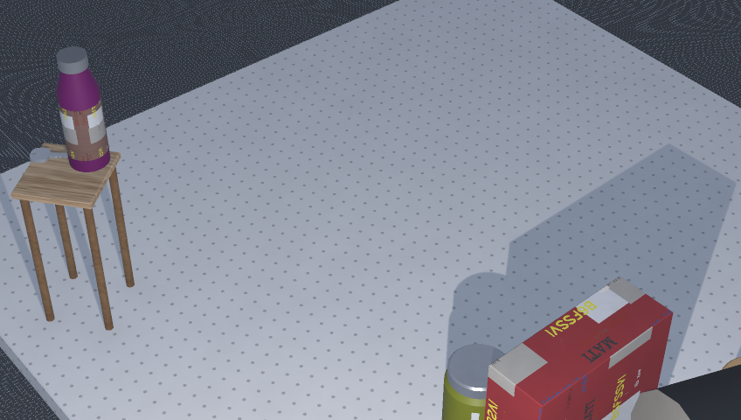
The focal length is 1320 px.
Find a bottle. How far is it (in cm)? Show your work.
Position in the image: (81, 112)
Edge pixels: (59, 113), (101, 105)
Size in the image = sqrt((101 - 59)^2 + (113 - 105)^2) = 43 px
Actual size: about 4.3 cm
Depth = focal length * actual size / size in the image = 1320 * 4.3 / 43 = 132.0 cm
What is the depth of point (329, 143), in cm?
172.7
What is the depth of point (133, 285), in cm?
152.0
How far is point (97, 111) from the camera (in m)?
1.34
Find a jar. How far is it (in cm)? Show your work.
Position in the image: (467, 381)
Edge pixels: (444, 375), (486, 389)
Size in the image = sqrt((486 - 444)^2 + (389 - 375)^2) = 44 px
Actual size: about 4.3 cm
Depth = focal length * actual size / size in the image = 1320 * 4.3 / 44 = 129.0 cm
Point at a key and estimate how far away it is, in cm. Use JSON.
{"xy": [45, 155], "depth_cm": 139.6}
